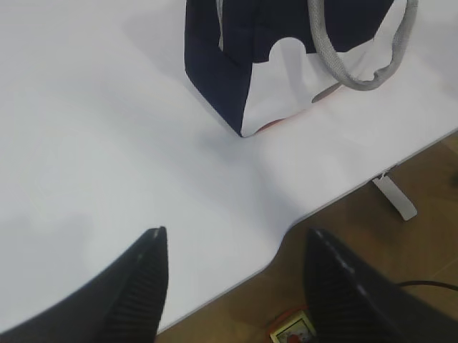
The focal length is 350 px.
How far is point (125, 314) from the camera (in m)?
0.078
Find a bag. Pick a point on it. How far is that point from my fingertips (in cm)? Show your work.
Where the fingertips would meet: pixel (236, 264), depth ≈ 12.0 cm
Bag: pixel (256, 82), depth ≈ 39.2 cm
Ahead = object depth − fingertip depth = 39.2 − 12.0 = 27.2 cm
Right of the fingertips ≈ 2.8 cm
Down from the fingertips ≈ -12.2 cm
Straight-line distance = √(ahead² + right² + down²) = √(27.2² + 2.8² + (-12.2)²) = 29.9 cm
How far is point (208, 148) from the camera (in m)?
0.455
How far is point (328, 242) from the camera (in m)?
0.103
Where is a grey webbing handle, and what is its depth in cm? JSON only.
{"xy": [331, 60], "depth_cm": 34.1}
